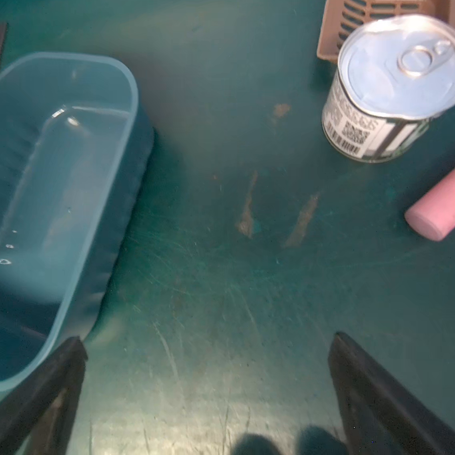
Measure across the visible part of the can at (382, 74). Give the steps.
True size: about 7.7 cm
Opposite edges: (348, 37), (428, 124)
Apparent size = sqrt((428 - 348)^2 + (124 - 37)^2) = 118 px
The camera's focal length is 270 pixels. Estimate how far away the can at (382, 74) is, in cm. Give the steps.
Depth = focal length * true size / apparent size = 270 * 7.7 / 118 = 17.6 cm
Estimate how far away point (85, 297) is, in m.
0.199
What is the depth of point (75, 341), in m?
0.090
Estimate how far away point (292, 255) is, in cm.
22.0
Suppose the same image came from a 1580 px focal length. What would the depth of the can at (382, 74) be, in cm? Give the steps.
Depth = focal length * true size / apparent size = 1580 * 7.7 / 118 = 103.1 cm
